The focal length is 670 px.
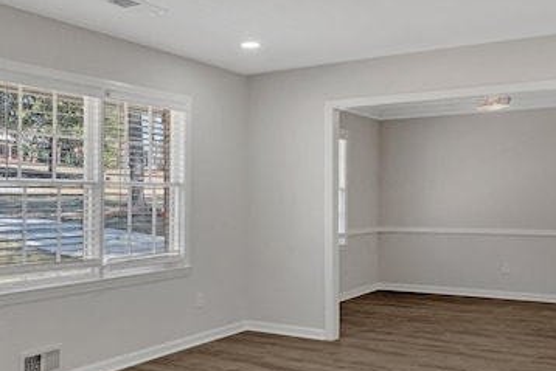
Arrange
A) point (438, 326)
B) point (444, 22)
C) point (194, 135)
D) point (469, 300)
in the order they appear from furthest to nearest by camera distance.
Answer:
point (469, 300), point (438, 326), point (194, 135), point (444, 22)

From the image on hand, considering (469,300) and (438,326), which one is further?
(469,300)

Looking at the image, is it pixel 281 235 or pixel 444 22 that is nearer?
pixel 444 22

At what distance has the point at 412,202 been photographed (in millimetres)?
9617

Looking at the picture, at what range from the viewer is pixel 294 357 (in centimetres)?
544

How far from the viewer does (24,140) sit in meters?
4.29

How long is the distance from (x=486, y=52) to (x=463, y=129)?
3.95 metres

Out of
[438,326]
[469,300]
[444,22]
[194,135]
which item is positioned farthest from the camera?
[469,300]

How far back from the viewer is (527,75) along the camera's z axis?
17.4ft

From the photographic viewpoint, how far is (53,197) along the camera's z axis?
4490mm

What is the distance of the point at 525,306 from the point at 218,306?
413 cm

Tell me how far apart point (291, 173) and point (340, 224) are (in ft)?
8.42

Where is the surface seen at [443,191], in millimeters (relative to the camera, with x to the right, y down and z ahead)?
(2273, 96, 9415)

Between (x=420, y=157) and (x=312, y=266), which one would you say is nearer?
(x=312, y=266)

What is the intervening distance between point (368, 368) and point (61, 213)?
2588mm

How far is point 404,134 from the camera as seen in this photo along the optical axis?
31.8 feet

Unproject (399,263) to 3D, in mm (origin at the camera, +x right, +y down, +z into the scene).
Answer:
(1748, 1125, 9720)

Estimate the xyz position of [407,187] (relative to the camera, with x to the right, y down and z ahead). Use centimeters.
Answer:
(183, 3, 966)

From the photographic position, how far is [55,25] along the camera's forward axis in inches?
179

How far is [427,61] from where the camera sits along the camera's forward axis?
5687mm

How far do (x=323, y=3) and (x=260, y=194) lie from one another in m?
2.53

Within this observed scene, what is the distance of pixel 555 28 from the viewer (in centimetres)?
505

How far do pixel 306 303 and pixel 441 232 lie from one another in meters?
3.74
